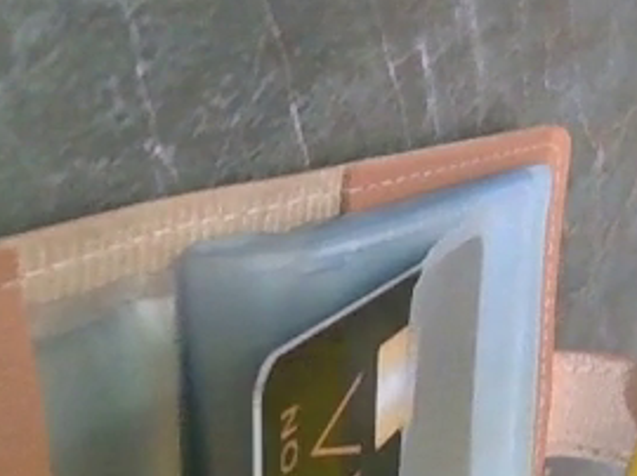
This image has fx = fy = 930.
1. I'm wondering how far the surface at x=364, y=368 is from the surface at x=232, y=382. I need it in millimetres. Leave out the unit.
16
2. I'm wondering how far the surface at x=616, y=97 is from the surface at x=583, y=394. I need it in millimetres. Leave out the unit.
58
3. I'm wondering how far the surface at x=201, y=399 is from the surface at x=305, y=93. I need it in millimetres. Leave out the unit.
36
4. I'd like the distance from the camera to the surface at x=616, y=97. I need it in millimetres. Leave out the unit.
180
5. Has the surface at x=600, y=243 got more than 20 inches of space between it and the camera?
no
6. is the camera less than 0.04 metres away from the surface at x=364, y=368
no
